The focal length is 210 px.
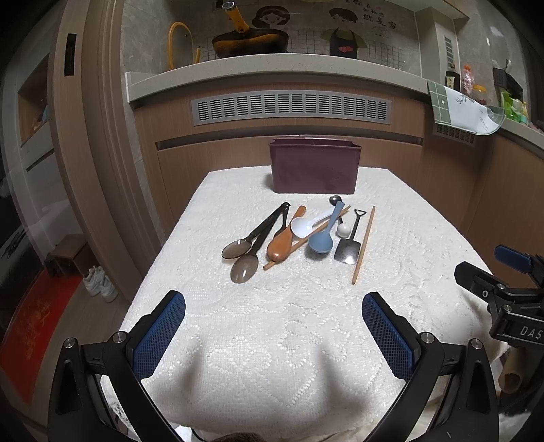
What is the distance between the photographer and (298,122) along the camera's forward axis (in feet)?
1.73

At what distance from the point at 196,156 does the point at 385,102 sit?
1.966 ft

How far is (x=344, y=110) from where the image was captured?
50.1 centimetres

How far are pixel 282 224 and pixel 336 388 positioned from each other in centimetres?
25.1

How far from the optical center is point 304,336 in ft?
0.59

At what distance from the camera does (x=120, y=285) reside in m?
0.54

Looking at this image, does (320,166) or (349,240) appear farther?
(320,166)

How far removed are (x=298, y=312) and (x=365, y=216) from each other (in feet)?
0.75

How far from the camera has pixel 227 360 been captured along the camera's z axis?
0.16 m

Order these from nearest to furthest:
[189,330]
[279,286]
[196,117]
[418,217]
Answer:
[189,330]
[279,286]
[418,217]
[196,117]

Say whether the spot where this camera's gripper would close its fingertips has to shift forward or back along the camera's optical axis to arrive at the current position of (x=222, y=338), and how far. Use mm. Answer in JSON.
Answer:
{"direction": "forward", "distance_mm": 49}

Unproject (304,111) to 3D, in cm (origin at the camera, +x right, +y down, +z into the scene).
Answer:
(8.9, -32.8, 50.8)

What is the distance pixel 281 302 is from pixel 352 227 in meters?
0.18

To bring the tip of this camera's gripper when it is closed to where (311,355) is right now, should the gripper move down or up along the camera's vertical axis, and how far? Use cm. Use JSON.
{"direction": "down", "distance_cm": 7.8}

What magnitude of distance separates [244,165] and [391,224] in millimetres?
439

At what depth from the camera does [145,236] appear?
592 millimetres

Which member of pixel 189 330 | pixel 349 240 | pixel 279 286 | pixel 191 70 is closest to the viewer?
pixel 189 330

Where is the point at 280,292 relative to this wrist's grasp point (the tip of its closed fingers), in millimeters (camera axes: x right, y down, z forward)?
(9, 35, 95)

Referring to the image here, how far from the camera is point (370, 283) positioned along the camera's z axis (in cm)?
22.6

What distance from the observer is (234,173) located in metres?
0.56

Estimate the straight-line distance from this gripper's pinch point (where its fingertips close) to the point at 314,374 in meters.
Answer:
0.10

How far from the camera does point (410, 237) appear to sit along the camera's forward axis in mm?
291

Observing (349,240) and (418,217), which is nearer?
(349,240)

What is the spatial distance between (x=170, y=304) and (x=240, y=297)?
0.448 feet

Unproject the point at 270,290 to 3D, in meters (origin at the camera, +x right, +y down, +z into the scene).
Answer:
(-0.002, 0.068, 0.229)

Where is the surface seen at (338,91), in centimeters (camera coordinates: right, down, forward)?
(18.6, -38.7, 47.2)

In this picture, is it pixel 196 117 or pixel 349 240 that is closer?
pixel 349 240
